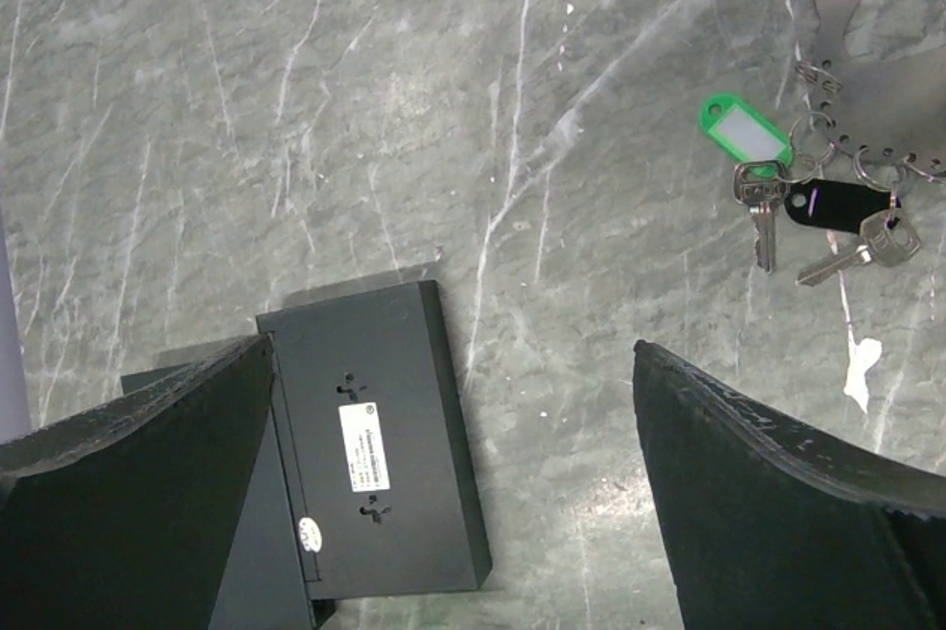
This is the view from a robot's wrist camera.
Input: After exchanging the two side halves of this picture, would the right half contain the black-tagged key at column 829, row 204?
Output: no
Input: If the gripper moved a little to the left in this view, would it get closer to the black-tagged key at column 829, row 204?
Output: no
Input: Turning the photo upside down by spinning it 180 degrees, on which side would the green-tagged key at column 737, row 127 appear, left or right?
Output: left
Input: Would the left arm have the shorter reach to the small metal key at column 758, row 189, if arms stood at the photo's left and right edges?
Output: no
